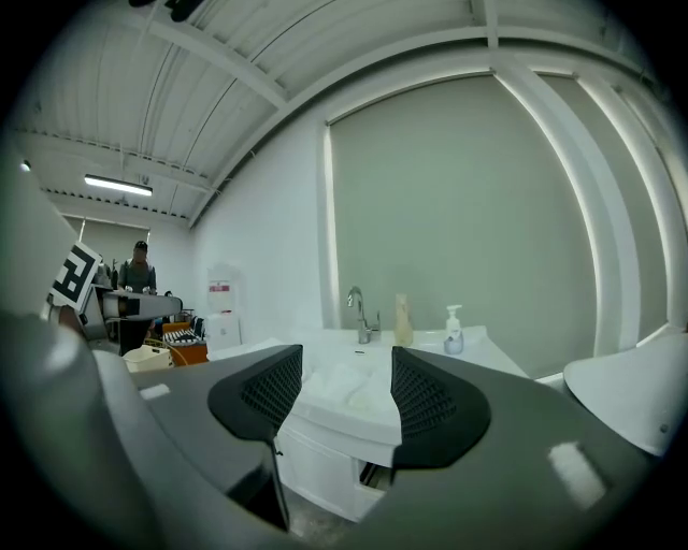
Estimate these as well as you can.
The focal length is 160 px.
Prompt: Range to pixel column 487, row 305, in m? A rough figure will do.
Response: Estimated at 0.61 m.

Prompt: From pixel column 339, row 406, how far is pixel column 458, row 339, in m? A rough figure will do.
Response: Straight line: 0.43 m.

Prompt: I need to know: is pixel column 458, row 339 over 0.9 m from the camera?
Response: No.

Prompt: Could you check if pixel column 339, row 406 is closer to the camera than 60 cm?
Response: Yes.

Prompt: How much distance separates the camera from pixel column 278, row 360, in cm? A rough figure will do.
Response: Somewhere near 7 cm.

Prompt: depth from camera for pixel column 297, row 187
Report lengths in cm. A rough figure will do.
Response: About 109 cm from the camera.

